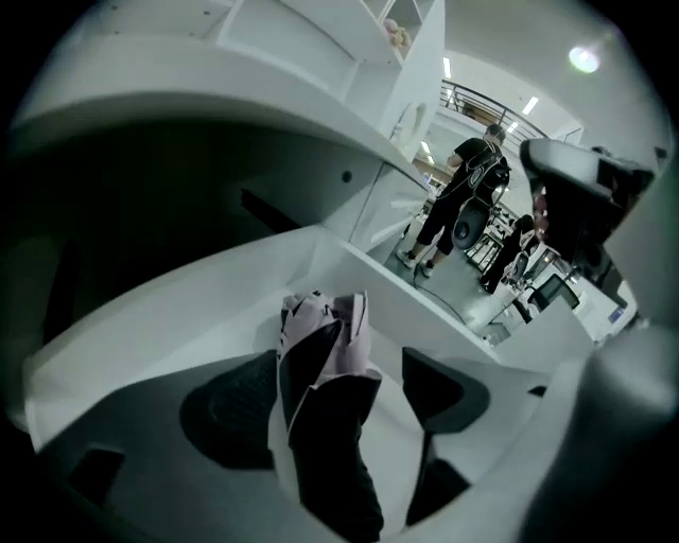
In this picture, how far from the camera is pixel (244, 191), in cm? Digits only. 32.3
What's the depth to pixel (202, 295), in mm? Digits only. 109
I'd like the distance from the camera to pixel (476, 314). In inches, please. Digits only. 58.1
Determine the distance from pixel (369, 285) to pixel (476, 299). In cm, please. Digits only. 234.0
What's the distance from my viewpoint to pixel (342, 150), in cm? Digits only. 17.5
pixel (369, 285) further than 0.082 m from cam yes
